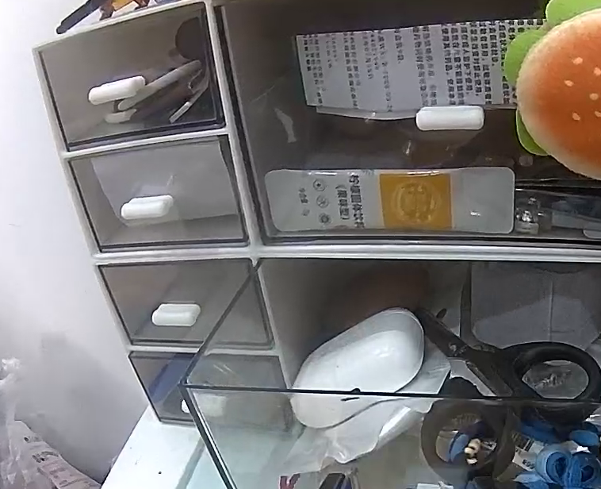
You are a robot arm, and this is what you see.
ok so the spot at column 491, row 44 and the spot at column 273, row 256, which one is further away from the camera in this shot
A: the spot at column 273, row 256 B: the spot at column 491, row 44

A

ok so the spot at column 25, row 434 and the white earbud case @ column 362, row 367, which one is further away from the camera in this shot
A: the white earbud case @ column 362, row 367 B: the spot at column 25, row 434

B

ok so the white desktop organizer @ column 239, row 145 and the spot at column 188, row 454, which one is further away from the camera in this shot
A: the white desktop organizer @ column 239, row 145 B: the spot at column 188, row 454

B

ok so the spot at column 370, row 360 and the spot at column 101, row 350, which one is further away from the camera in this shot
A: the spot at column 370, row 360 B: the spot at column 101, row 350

B

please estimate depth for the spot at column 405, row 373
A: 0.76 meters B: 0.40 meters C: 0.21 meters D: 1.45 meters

C

